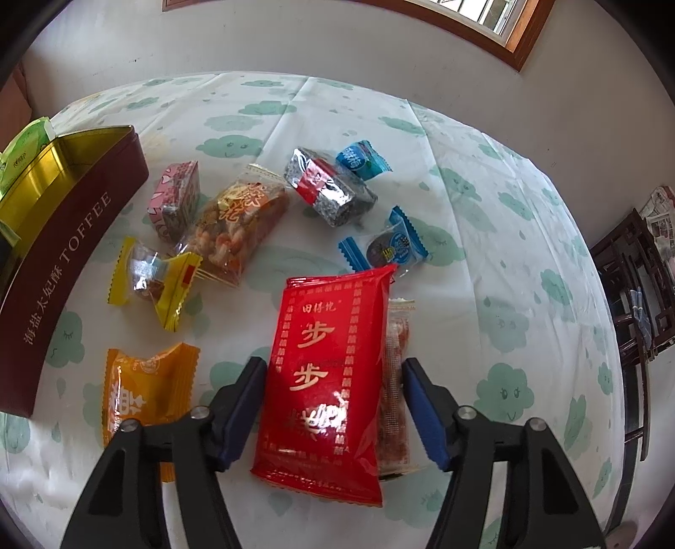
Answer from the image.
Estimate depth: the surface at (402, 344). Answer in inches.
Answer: 5.0 in
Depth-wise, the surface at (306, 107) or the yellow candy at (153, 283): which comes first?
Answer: The yellow candy at (153, 283)
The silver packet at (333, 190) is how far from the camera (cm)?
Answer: 14.9 cm
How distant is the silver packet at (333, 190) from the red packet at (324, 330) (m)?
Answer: 0.086 m
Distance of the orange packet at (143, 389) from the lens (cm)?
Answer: 7.7 cm
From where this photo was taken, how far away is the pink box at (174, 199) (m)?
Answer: 0.124 m
